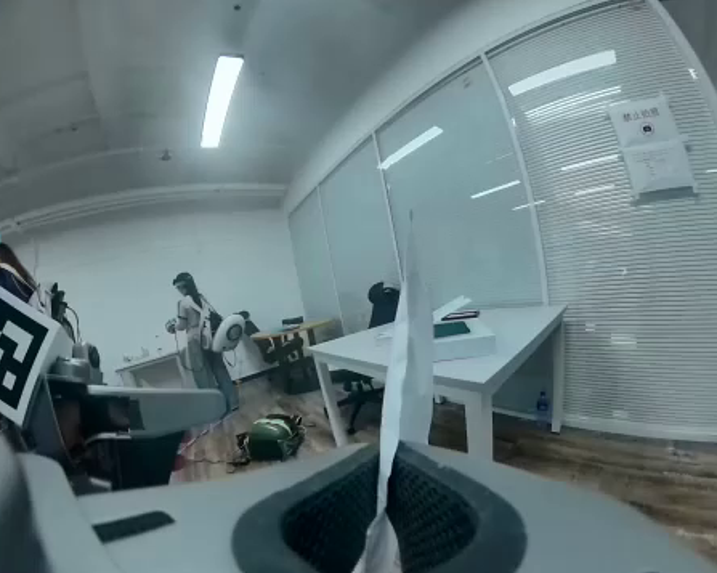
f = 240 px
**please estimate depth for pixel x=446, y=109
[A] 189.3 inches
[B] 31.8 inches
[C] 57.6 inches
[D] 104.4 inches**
C

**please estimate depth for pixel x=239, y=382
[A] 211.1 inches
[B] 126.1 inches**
B

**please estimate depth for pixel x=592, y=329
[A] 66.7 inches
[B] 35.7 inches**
B

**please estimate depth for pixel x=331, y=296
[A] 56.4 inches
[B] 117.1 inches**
B

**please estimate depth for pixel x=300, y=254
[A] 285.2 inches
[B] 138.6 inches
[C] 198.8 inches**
B

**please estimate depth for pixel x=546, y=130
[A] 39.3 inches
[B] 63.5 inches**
A

